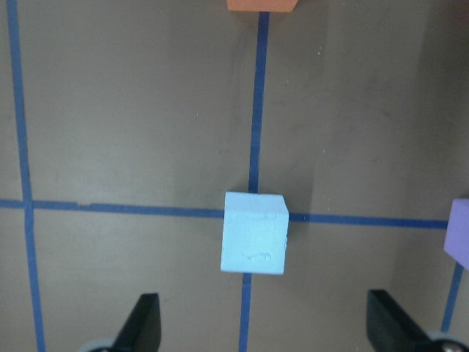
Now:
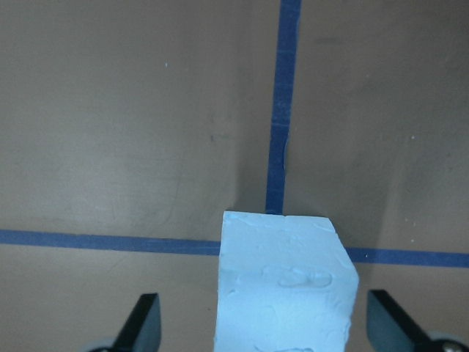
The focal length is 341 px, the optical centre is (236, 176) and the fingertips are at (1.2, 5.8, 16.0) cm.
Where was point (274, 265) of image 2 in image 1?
[250, 211]
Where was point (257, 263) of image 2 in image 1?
[242, 210]
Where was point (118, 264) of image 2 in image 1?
[165, 223]
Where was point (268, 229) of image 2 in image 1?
[249, 199]
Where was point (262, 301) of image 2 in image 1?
[245, 227]
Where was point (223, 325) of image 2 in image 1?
[226, 241]
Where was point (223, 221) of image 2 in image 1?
[225, 196]
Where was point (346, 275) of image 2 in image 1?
[283, 215]
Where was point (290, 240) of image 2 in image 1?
[260, 202]
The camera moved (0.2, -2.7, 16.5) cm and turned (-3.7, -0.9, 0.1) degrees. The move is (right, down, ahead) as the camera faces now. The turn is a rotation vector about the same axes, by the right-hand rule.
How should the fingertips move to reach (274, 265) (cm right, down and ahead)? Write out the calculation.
In image 1: (250, 211)
Lens distortion: small
With the camera's turn undone = (250, 211) rotated by (3.7, 0.9, -0.1) degrees = (255, 189)
Shift in y = 189 − 265 = -76 px
Pixels from centre = 189 − 176 = 13 px
Depth = (focal length × move down − pixels from centre × move ahead) ÷ shift = (341 × (-2.7) − 13 × 16.5) ÷ (-76) = (-920.7 − 214.5) ÷ (-76) = -1135.2 ÷ (-76) = 14.9 cm
Right of the camera = (x − centre x) × depth ÷ focal length = (274 − 236) × 14.9 ÷ 341 = 1.7 cm
Down from the camera = (y − centre y) × depth ÷ focal length = (265 − 176) × 14.9 ÷ 341 = 3.9 cm
From the fingertips = (right, down, depth) − fingertips = (1.7, 3.9, 14.9) − (1.2, 5.8, 16.0) = (0.5, -1.9, -1.1) cm
Between the fingers? no
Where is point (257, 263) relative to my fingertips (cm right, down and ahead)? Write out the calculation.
In image 1: (242, 210)
Lens distortion: small
With the camera's turn undone = (242, 210) rotated by (3.7, 0.9, -0.1) degrees = (247, 188)
Shift in y = 188 − 263 = -75 px
Pixels from centre = 188 − 176 = 12 px
Depth = (focal length × move down − pixels from centre × move ahead) ÷ shift = (341 × (-2.7) − 12 × 16.5) ÷ (-75) = (-920.7 − 198) ÷ (-75) = -1118.7 ÷ (-75) = 14.9 cm
Right of the camera = (x − centre x) × depth ÷ focal length = (257 − 236) × 14.9 ÷ 341 = 0.9 cm
Down from the camera = (y − centre y) × depth ÷ focal length = (263 − 176) × 14.9 ÷ 341 = 3.8 cm
From the fingertips = (right, down, depth) − fingertips = (0.9, 3.8, 14.9) − (1.2, 5.8, 16.0) = (-0.3, -2.0, -1.1) cm
Between the fingers? no
